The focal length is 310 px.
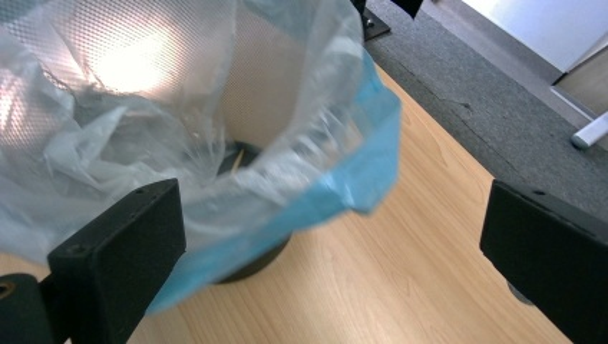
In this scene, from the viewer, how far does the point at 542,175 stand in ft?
3.943

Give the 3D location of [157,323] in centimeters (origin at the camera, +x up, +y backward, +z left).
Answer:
(-16.7, -34.0, 16.1)

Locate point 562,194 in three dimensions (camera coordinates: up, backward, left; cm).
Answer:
(-8.6, -116.7, -97.9)

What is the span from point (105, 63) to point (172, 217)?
256mm

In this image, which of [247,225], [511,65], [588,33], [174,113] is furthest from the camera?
[511,65]

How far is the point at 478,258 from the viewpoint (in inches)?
15.53

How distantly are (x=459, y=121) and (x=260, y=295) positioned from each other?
1.242m

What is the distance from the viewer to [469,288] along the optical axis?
0.376m

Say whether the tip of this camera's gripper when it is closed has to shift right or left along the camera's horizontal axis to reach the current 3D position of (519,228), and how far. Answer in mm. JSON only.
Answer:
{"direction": "right", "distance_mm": 46}

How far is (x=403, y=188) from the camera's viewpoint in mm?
438

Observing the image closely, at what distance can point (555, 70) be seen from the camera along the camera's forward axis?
140.3 centimetres

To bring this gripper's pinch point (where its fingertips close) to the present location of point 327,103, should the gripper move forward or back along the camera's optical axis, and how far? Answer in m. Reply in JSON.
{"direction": "forward", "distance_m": 0.041}

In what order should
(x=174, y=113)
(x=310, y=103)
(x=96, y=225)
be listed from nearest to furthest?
1. (x=96, y=225)
2. (x=310, y=103)
3. (x=174, y=113)

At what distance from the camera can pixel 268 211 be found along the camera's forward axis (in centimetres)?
12.4

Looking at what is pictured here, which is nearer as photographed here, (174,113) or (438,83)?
(174,113)

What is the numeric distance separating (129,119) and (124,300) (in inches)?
9.90

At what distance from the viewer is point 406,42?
5.071ft

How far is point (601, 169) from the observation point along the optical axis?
123.0cm

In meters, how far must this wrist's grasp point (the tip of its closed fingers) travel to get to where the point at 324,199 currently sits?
0.011

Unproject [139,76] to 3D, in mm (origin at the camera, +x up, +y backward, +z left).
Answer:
(92, -300, 159)

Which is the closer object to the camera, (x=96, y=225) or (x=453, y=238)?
(x=96, y=225)

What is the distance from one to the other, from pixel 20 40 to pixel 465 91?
153.2 cm

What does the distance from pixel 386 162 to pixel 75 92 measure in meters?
0.253

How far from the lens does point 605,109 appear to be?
1.375 meters

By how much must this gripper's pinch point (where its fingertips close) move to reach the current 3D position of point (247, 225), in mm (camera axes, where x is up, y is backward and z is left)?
(-15, -12, 31)

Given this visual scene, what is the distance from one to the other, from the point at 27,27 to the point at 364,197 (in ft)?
0.826
